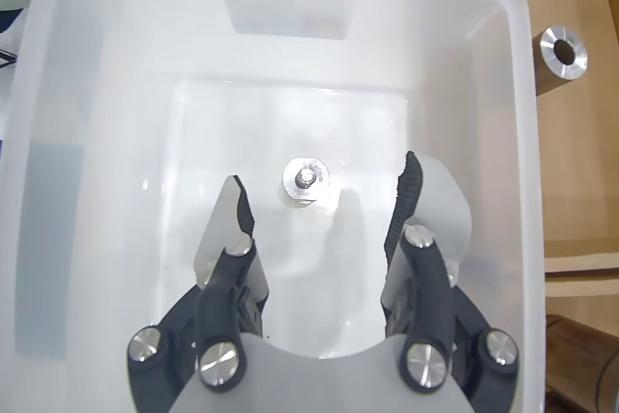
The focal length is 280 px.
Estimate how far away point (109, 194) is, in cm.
16.9
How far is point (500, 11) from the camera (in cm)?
11.8
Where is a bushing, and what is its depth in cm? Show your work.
Location: (562, 55)
Edge pixels: (543, 30), (566, 82)
Size in the image = √((566 − 543)² + (82 − 30)²) = 57 px
True size ≈ 3.7 cm
Distance from the camera = focal length × true size / size in the image = 280 × 3.7 / 57 = 18.2 cm
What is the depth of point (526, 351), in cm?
9.8
